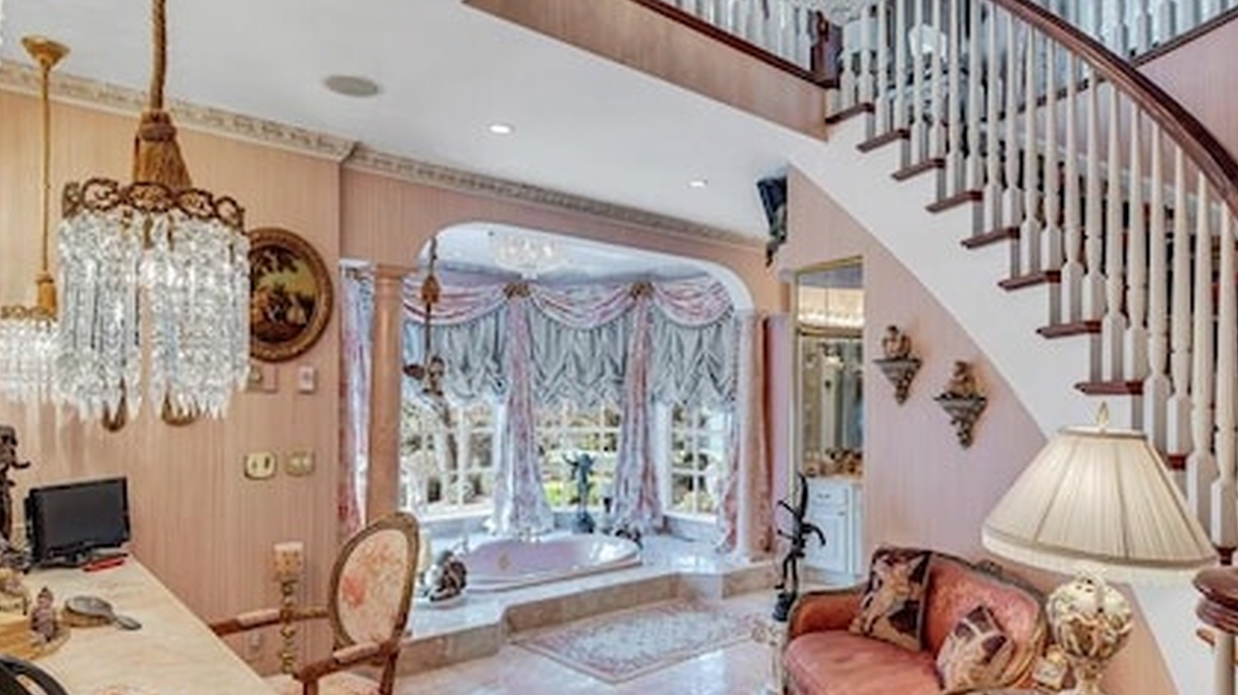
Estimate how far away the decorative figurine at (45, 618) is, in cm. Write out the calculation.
Edge pixels: (40, 587), (48, 644)
True size ~ 15.2 cm
Size in the image = sqrt((48 - 40)**2 + (644 - 587)**2) = 58 px
Focal length ~ 740 px
Depth = focal length * true size / size in the image = 740 * 15.2 / 58 = 193.9 cm
